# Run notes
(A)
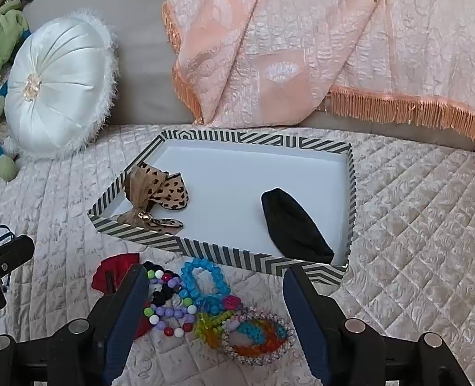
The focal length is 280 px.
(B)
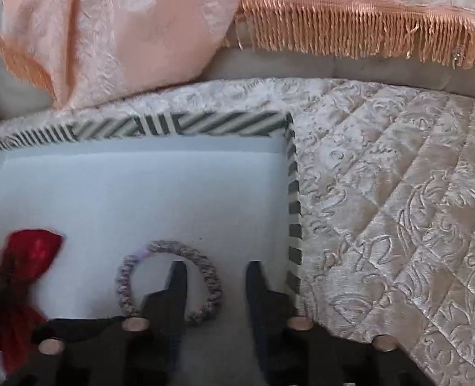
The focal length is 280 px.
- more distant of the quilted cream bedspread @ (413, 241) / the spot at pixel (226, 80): The spot at pixel (226, 80)
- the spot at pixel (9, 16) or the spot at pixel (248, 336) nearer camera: The spot at pixel (248, 336)
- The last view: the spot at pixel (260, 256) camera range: 15.2 centimeters
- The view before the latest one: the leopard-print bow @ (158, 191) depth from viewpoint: 34.2 centimeters
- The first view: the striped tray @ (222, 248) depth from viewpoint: 28.0 centimeters
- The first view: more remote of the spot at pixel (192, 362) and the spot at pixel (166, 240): The spot at pixel (166, 240)
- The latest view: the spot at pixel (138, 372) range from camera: 6.2 centimeters
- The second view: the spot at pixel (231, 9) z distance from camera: 20.2 centimeters
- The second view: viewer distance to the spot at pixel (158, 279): 15.0 centimeters
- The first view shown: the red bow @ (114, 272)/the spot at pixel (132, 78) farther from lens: The spot at pixel (132, 78)
